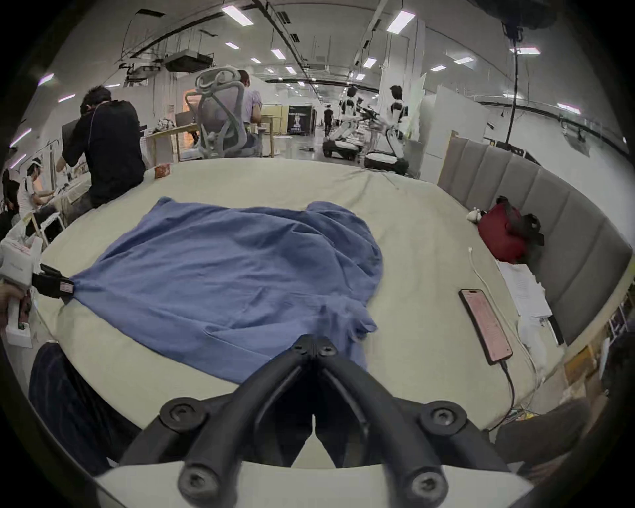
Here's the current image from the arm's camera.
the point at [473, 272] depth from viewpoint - 339 millimeters
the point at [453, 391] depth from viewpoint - 155 millimeters
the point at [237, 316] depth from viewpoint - 219 millimeters
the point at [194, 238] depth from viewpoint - 314 millimeters
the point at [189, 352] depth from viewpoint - 171 millimeters
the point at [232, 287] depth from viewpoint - 252 millimeters
